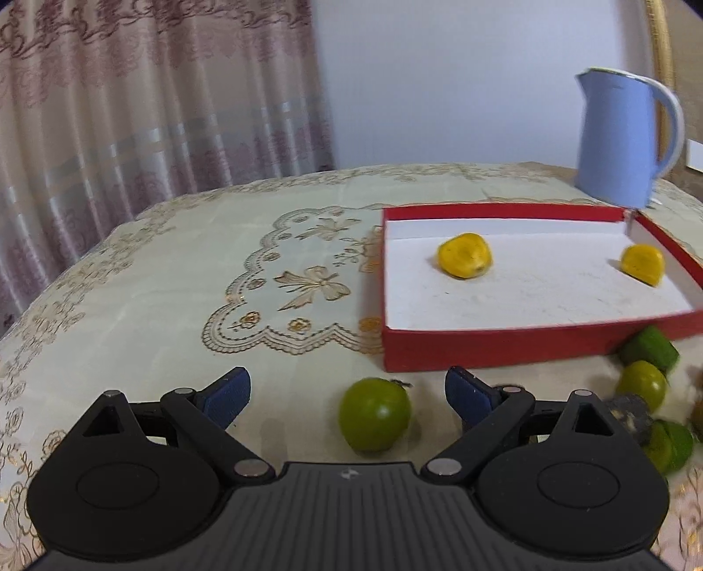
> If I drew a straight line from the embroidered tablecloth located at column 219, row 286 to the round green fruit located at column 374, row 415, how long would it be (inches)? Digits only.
9
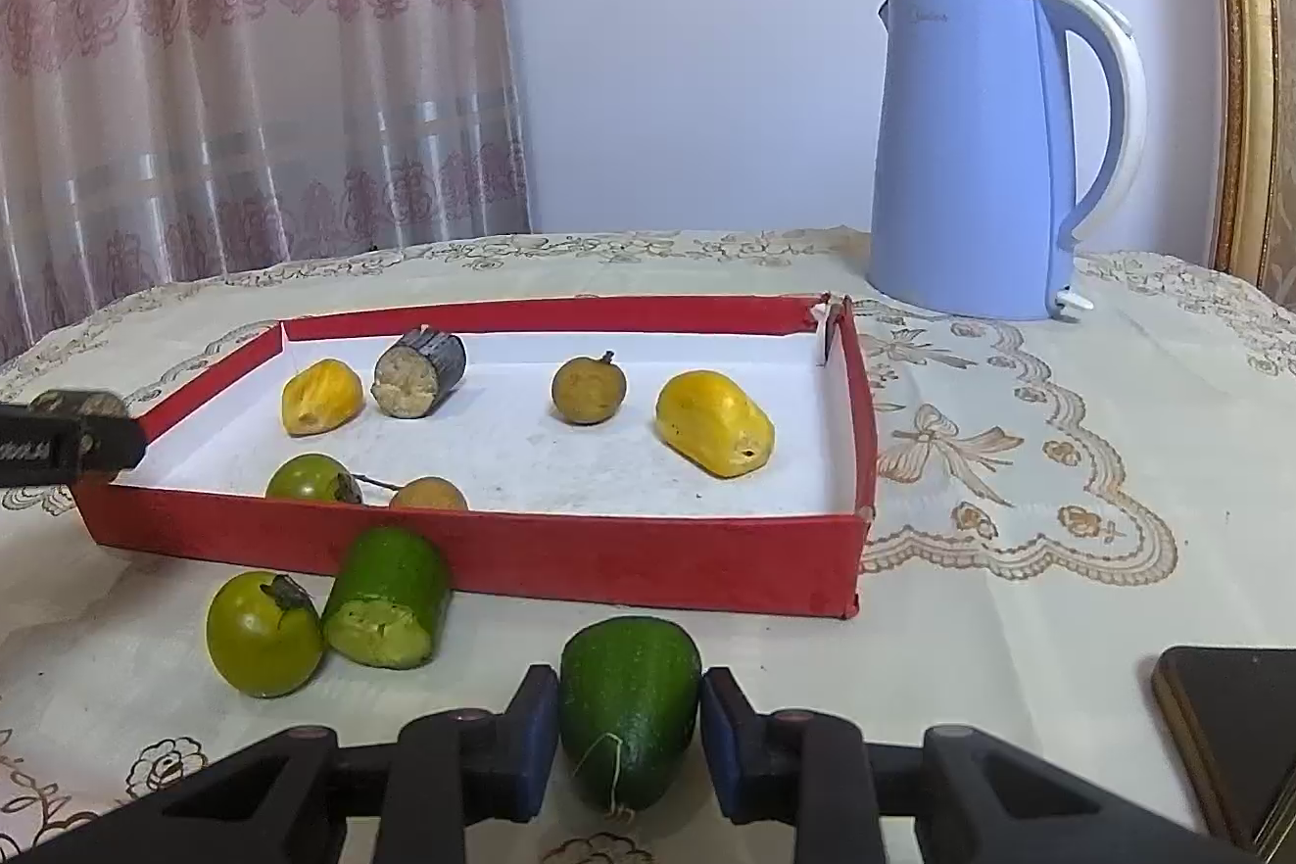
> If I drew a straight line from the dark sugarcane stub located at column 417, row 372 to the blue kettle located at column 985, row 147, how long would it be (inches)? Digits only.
14
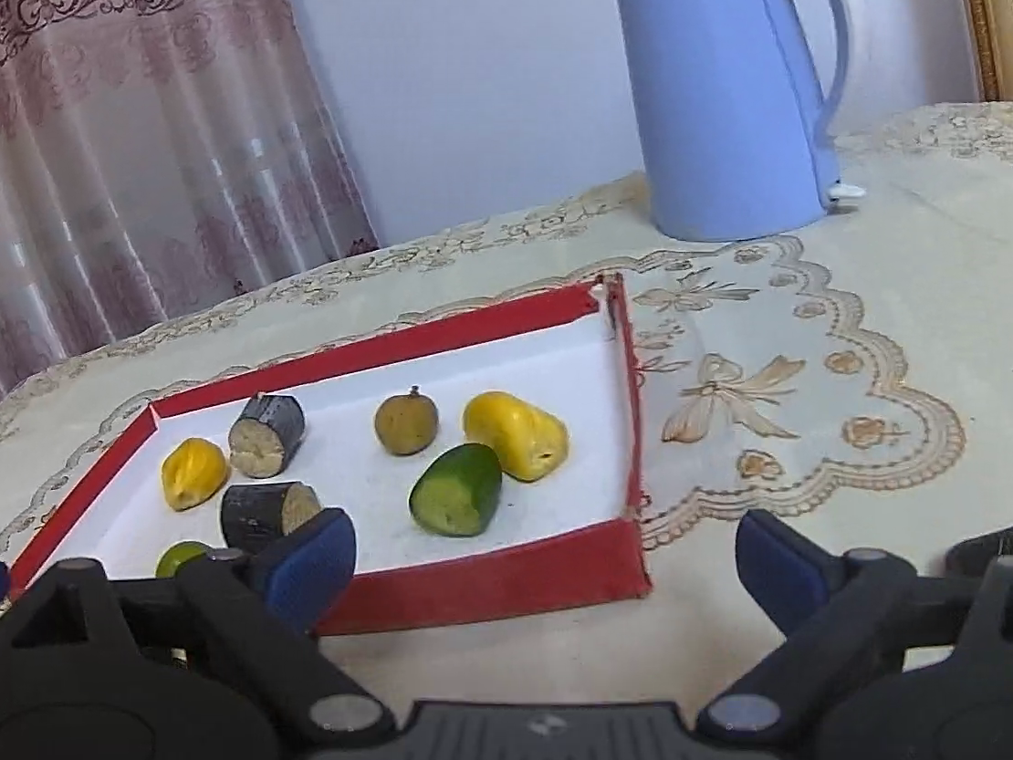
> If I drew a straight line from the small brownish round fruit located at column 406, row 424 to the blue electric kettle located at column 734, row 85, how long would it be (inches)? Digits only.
12
